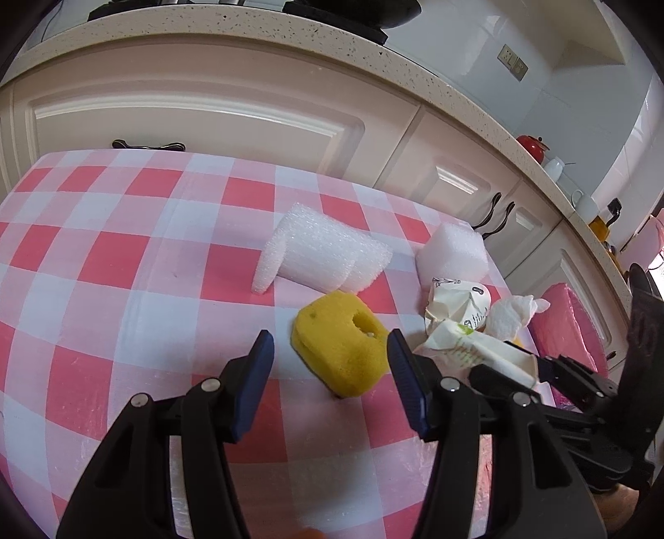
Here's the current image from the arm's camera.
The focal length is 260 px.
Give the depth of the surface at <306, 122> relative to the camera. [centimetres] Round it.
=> 30 cm.
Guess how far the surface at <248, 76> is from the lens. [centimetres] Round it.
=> 23 cm.
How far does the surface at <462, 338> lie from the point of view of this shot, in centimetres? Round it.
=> 15 cm.
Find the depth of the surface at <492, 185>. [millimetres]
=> 415 mm.
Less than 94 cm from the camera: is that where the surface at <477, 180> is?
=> Yes.
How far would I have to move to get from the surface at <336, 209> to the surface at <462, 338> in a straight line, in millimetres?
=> 210 mm.
